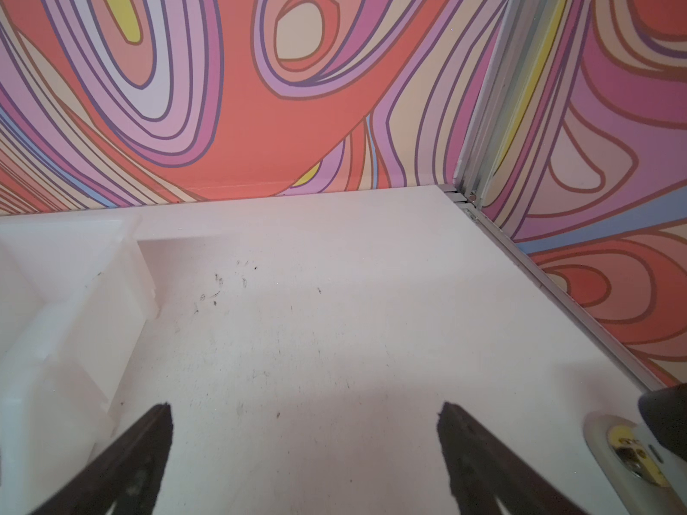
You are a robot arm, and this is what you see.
Report the depth value at the point at (574, 201). Use a full sentence.
=> Measured from the camera, the point at (574, 201) is 353 millimetres away.
The point at (126, 24): how much farther than the point at (407, 375)? Use a full sentence.
=> The difference in camera distance, the point at (126, 24) minus the point at (407, 375), is 75 millimetres.
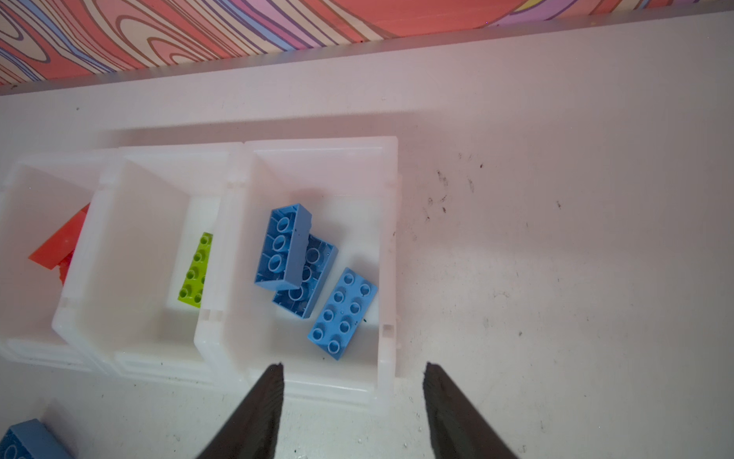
Report the depth value at the point at (361, 303). Use a full sentence.
=> Measured from the camera, the point at (361, 303) is 217 millimetres away.
The point at (262, 73): how much farther than the point at (545, 319)? Use a full sentence.
=> The difference in camera distance, the point at (262, 73) minus the point at (545, 319), is 104 millimetres.
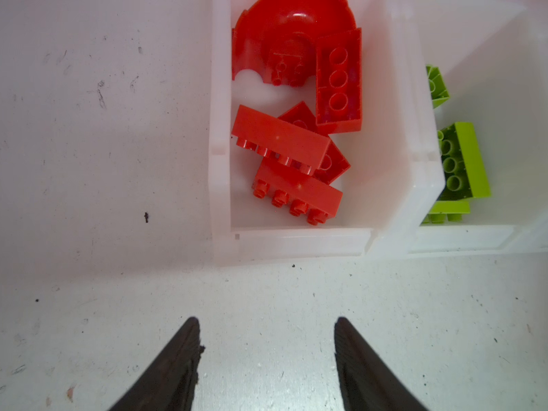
Report the depth value at the point at (98, 18). Use a full sentence.
=> Measured from the camera, the point at (98, 18) is 192 millimetres away.
The point at (471, 326): how much farther than the point at (30, 186)? Use a full sentence.
=> The difference in camera distance, the point at (471, 326) minus the point at (30, 186), is 52 millimetres.
